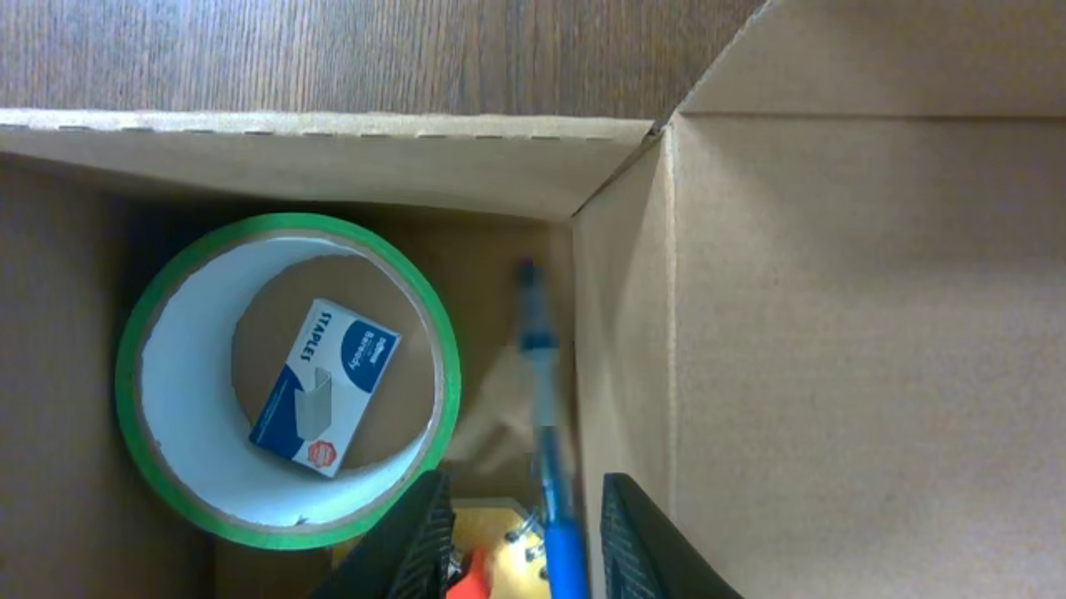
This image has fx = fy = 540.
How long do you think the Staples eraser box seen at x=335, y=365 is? 0.052 metres
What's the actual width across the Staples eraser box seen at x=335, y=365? 0.030 metres
